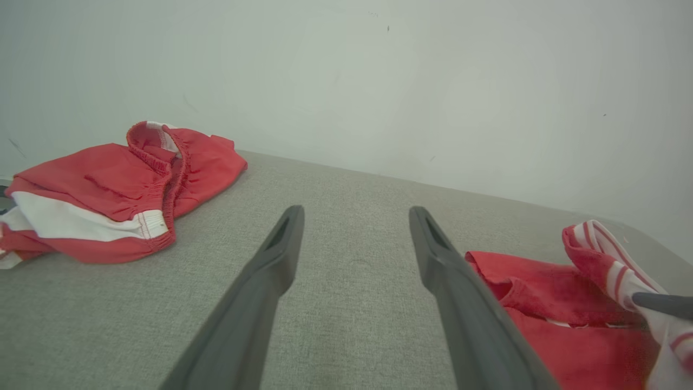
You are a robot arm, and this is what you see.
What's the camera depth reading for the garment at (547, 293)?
around 25.1 centimetres

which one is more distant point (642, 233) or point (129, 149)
point (642, 233)

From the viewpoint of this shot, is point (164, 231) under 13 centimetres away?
no

